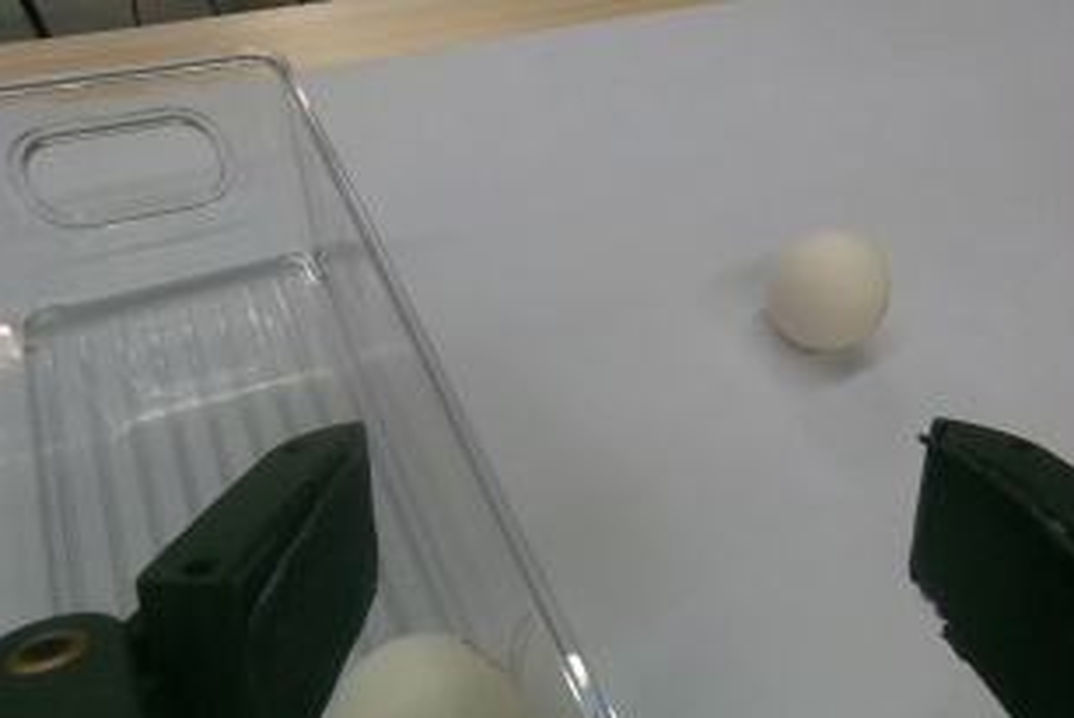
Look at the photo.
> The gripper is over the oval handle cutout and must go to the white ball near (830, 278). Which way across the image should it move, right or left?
Right
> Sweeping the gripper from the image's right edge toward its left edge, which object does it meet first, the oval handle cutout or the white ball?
The white ball
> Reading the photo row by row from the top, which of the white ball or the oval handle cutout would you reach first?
The oval handle cutout
